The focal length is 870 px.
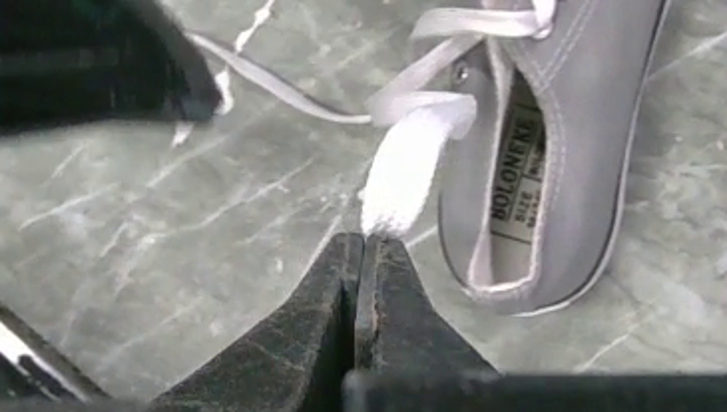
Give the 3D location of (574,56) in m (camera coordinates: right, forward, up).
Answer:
(0.070, 0.281, 0.050)

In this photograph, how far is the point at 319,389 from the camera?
84mm

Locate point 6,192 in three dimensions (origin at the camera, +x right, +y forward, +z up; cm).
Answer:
(-16.0, 39.5, 0.7)

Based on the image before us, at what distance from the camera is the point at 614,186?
29.9 cm

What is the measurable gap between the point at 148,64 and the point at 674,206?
0.676 ft

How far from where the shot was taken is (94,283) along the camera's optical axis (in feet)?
1.251

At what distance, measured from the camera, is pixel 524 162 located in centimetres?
28.5

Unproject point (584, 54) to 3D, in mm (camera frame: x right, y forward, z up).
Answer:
(74, 282, 50)

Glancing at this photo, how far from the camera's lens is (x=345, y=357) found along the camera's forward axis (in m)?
0.099

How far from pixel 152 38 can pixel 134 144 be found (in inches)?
7.07

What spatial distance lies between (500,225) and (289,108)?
12.3 cm

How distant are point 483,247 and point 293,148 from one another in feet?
0.382

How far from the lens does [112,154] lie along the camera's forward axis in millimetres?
383

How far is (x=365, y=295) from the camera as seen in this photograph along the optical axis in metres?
0.112

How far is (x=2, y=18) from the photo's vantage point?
188 mm

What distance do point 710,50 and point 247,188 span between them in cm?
19.4

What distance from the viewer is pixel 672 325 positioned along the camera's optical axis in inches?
12.66

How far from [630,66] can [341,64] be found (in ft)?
0.401
